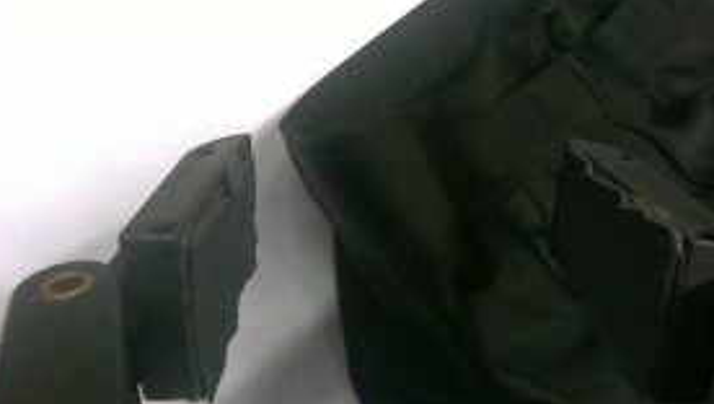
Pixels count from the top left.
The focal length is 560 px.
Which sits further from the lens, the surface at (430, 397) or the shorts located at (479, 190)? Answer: shorts located at (479, 190)
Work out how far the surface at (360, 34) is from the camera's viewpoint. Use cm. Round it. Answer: 20
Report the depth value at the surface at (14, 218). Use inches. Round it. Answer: 6
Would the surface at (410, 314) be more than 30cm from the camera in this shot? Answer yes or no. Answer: No
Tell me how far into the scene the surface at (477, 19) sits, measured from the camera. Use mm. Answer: 213
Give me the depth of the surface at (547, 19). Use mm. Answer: 228
